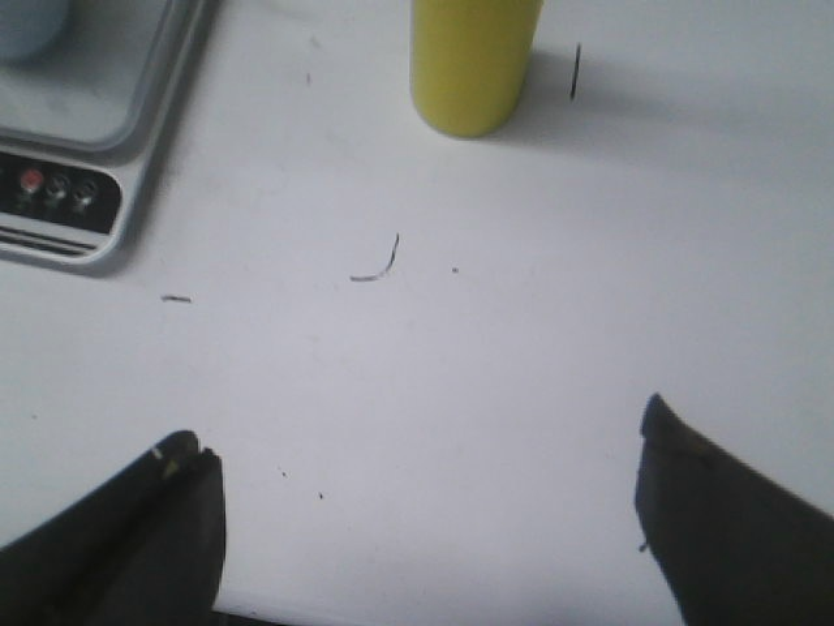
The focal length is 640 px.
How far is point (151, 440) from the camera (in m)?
0.316
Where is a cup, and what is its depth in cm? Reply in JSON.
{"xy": [471, 44], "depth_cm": 30.3}
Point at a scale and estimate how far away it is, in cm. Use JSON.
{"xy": [87, 104], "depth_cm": 33.9}
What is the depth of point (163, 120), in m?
0.355
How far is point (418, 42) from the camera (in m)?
0.326
